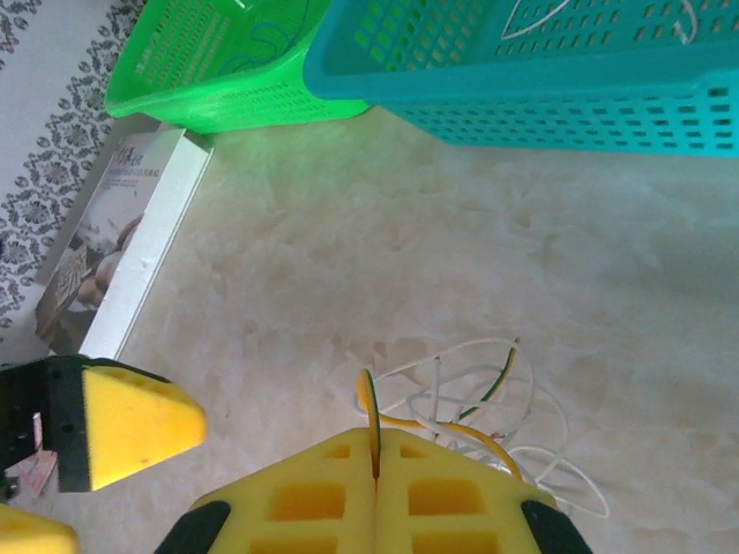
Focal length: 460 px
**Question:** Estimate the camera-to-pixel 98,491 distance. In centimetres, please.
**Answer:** Around 41.1 centimeters.

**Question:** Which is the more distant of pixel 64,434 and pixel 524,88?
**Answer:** Farther: pixel 64,434

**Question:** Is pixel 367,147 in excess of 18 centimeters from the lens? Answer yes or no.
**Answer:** yes

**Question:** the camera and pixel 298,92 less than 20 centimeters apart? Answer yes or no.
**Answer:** no

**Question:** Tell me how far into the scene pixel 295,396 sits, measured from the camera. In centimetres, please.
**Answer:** 31.7 centimeters from the camera.

